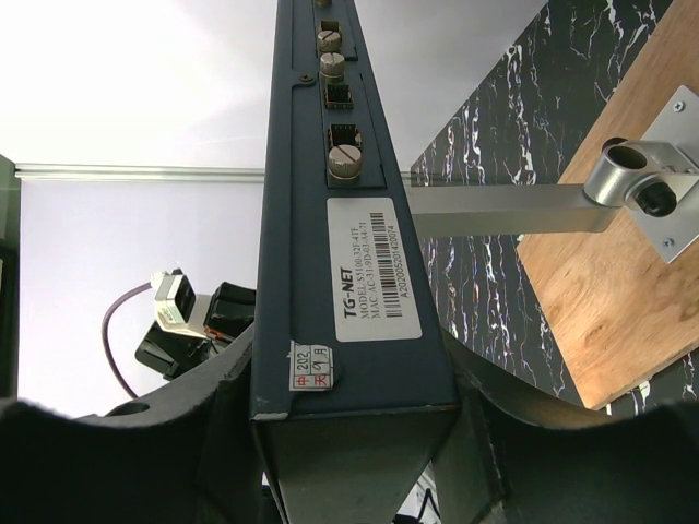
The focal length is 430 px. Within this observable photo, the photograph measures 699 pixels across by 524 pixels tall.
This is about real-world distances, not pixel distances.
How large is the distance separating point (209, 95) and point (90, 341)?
64.9 cm

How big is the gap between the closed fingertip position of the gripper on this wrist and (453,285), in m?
0.696

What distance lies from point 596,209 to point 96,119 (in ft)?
2.790

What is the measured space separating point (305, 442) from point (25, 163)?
3.965 ft

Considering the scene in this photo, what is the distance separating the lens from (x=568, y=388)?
1.590ft

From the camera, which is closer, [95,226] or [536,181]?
[536,181]

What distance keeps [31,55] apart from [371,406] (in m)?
0.778

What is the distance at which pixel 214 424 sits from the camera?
7.2 cm

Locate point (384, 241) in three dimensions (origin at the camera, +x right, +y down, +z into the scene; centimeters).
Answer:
(0.8, -0.7, 11.4)

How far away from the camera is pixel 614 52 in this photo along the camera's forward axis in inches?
16.35

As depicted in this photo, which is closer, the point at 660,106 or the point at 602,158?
the point at 602,158

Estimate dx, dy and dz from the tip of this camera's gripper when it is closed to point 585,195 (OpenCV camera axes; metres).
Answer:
(0.185, -0.075, 0.186)

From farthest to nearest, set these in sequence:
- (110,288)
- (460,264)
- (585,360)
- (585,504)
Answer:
(110,288) → (460,264) → (585,360) → (585,504)

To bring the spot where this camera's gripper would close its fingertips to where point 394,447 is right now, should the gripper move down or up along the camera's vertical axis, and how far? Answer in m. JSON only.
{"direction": "down", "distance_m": 0.022}

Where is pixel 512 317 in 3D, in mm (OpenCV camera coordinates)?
(226, 72, 607)

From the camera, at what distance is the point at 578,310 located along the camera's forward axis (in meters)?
0.451

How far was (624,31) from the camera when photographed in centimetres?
40.3

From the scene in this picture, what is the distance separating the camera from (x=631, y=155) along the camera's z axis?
0.316 m

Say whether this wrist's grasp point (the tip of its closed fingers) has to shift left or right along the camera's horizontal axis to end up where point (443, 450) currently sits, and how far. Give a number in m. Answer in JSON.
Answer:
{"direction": "right", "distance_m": 0.023}

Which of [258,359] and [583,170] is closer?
[258,359]

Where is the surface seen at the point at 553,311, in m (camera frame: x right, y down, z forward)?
(0.230, 0.052, 0.493)

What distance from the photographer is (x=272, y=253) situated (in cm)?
10.8

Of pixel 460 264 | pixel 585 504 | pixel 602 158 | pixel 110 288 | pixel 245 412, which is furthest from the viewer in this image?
pixel 110 288

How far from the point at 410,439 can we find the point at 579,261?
1.380ft

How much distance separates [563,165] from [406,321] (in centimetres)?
47.7

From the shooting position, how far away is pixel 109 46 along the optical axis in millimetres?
593

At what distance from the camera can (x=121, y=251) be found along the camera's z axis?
1.017m
